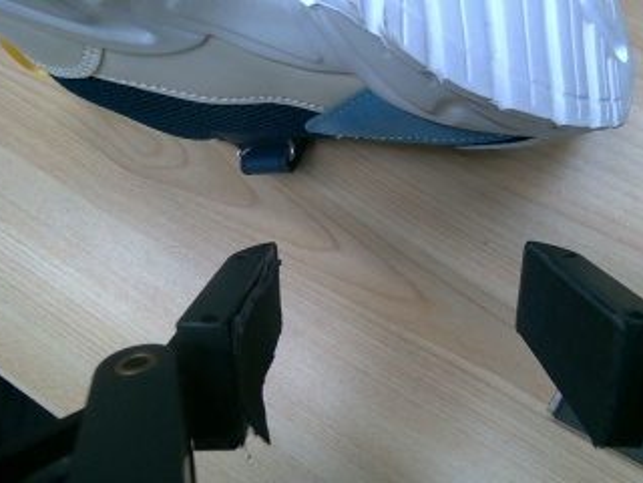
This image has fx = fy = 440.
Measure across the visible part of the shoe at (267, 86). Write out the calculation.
Physical size ≈ 17.8 cm
Opposite edges: (63, 86), (631, 86)
Size in the image = 631 - 63 = 568 px
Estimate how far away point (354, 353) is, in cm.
16.9
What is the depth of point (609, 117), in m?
0.12
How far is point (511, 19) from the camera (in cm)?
11.0
